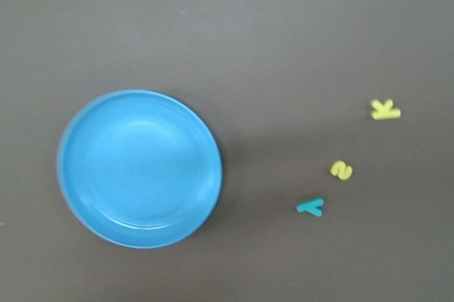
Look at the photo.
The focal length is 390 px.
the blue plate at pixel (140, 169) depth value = 0.491 m.
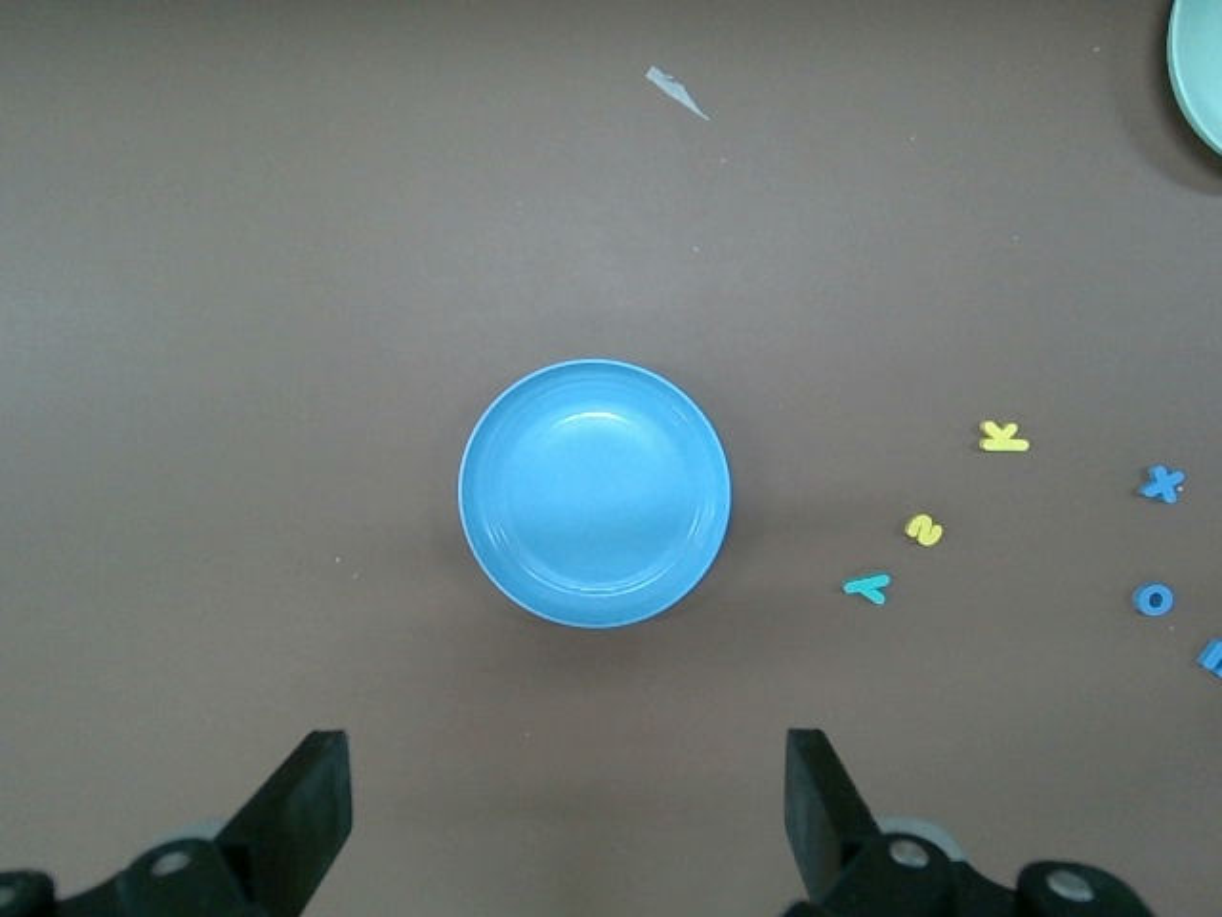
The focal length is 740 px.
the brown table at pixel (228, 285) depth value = 0.550 m.
